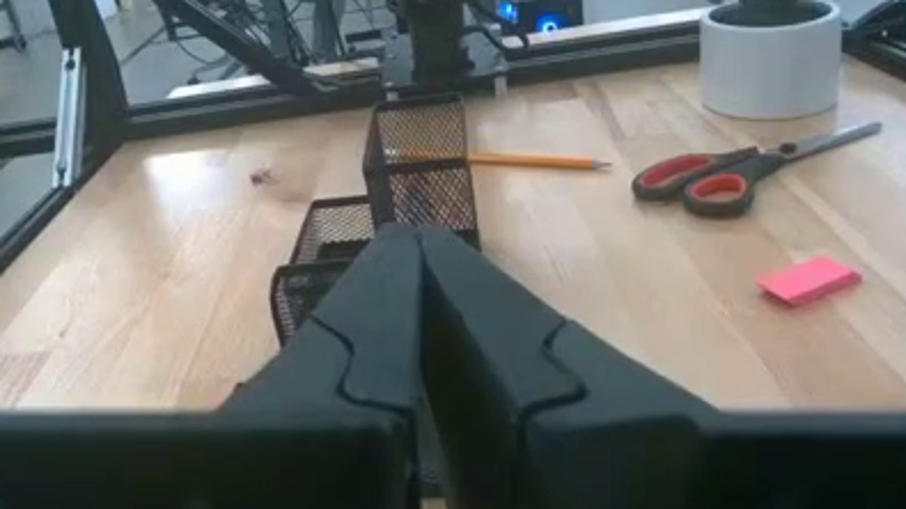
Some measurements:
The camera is 25 cm above the tabletop.
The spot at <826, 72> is 3 cm above the tabletop.
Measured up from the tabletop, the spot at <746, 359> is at 0 cm.
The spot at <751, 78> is 3 cm above the tabletop.
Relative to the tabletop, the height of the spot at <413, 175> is 9 cm.
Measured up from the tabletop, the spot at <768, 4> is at 8 cm.
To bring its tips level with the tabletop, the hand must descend 19 cm.
